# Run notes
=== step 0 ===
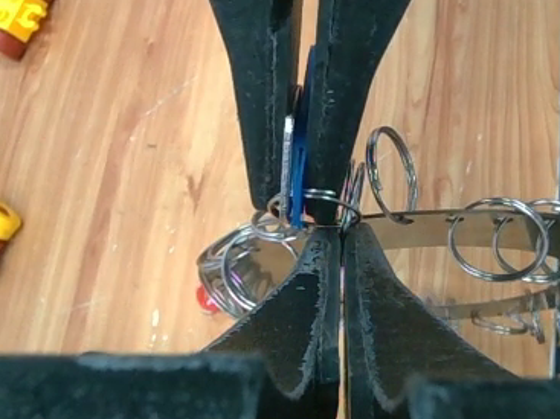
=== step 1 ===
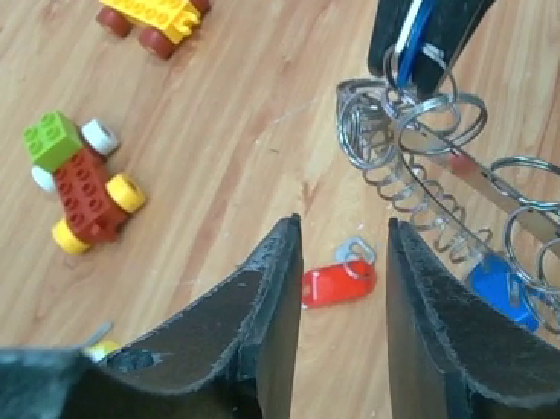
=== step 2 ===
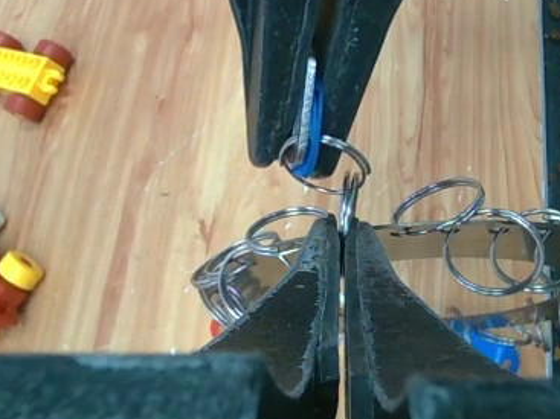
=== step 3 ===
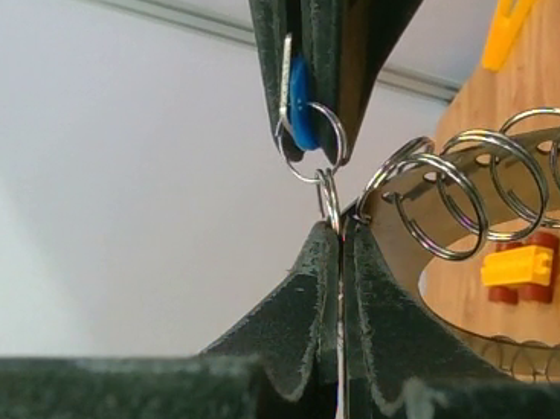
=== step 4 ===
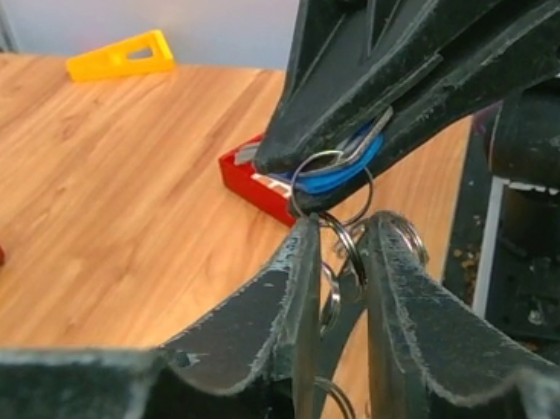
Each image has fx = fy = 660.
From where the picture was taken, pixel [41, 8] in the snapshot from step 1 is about 65.2 centimetres away.
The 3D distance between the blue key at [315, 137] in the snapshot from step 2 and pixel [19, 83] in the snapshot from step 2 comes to 43.5 centimetres.
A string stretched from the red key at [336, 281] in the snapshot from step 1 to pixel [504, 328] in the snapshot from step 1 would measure 28.5 centimetres.
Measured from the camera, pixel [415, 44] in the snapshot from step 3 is 97.8 centimetres away.
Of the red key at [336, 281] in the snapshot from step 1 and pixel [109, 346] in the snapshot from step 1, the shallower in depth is the red key at [336, 281] in the snapshot from step 1.
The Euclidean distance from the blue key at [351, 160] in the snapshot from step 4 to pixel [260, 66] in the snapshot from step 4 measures 74.4 centimetres.
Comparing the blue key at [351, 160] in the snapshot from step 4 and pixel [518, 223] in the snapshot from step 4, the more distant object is pixel [518, 223] in the snapshot from step 4.
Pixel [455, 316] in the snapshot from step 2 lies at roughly 32.4 centimetres from the camera.
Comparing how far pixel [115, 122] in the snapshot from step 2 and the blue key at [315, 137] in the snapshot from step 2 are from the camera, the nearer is the blue key at [315, 137] in the snapshot from step 2.
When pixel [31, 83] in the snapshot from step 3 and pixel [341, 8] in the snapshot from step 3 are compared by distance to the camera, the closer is pixel [341, 8] in the snapshot from step 3.
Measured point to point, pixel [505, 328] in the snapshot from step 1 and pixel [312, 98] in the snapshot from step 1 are 37.5 centimetres apart.
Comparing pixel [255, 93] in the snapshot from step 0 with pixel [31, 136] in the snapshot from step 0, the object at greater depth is pixel [31, 136] in the snapshot from step 0.
